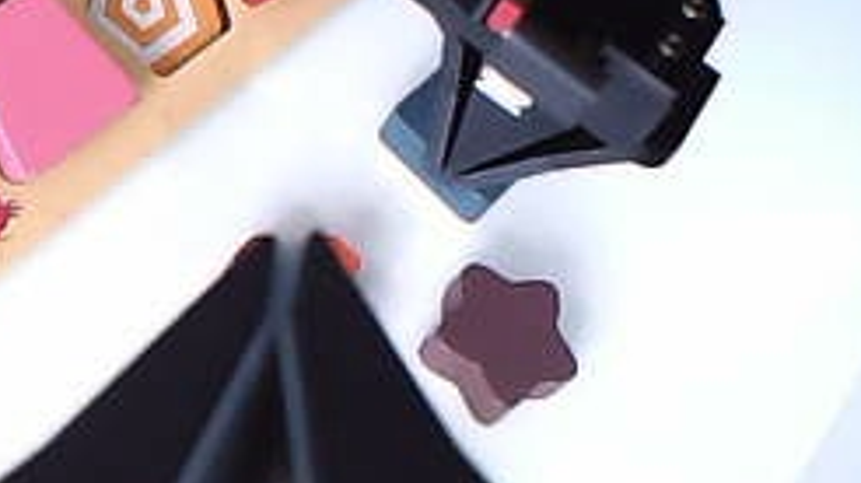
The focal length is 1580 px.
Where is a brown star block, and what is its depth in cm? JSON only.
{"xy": [495, 344], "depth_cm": 36.2}
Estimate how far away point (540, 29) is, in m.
0.279
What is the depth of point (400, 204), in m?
0.387
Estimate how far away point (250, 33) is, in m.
0.388
